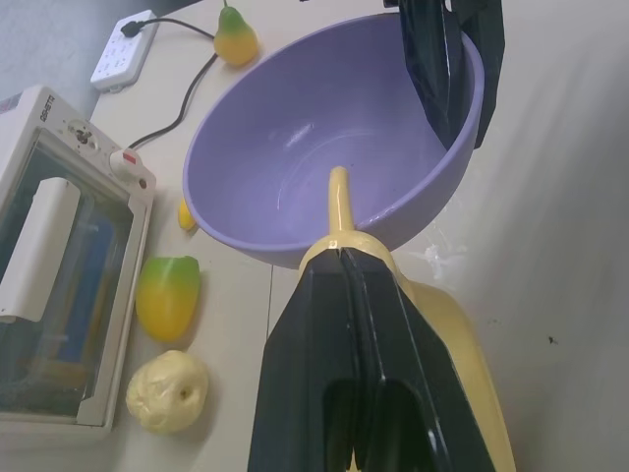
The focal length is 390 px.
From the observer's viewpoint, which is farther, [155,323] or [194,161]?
[155,323]

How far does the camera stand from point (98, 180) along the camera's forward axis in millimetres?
394

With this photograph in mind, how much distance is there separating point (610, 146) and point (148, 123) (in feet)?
1.928

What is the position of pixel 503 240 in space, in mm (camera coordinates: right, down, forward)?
(154, 3, 314)

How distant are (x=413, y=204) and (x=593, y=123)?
0.298 m

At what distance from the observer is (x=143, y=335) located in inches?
15.69

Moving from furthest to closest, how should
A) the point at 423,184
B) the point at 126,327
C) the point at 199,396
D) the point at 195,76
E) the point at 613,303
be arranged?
the point at 195,76 > the point at 126,327 > the point at 199,396 > the point at 613,303 > the point at 423,184

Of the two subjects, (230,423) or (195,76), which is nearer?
(230,423)

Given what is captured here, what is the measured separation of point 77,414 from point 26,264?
0.455 feet

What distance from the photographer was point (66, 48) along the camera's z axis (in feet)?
2.022

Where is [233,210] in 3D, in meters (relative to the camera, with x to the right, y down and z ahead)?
(-0.043, -0.014, 0.207)

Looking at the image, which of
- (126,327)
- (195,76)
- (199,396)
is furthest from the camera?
(195,76)

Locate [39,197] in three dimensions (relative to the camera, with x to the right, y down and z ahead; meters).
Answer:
(-0.228, -0.033, 0.320)

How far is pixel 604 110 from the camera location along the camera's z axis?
0.332 meters

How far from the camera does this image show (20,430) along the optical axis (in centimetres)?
28.8

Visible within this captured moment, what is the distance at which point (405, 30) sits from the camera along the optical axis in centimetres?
16.6

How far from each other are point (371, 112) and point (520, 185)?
0.182m

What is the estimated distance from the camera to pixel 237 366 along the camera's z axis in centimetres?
35.4

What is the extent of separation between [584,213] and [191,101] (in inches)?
20.64

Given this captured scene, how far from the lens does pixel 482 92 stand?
0.144 m

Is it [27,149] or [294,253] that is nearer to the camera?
[294,253]

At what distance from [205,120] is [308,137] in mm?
60

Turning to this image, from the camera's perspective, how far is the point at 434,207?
0.475 feet
